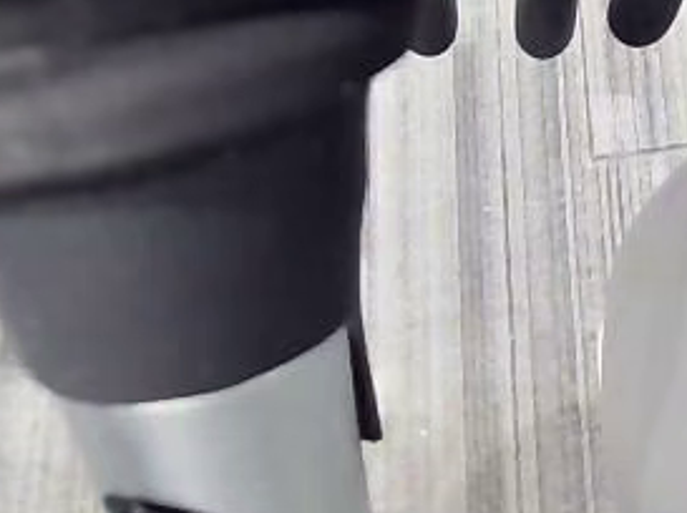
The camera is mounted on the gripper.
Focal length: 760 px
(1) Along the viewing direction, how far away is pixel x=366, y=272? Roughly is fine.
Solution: 635 millimetres
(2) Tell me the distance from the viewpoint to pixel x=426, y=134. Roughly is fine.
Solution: 644 millimetres
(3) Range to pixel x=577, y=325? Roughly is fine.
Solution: 553 millimetres
